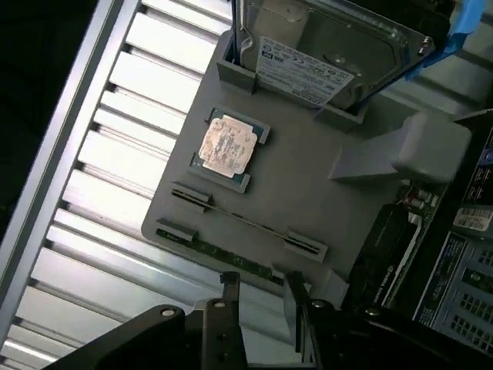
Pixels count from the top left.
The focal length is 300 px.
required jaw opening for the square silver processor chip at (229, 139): 4 cm
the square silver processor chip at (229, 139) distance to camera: 27 cm
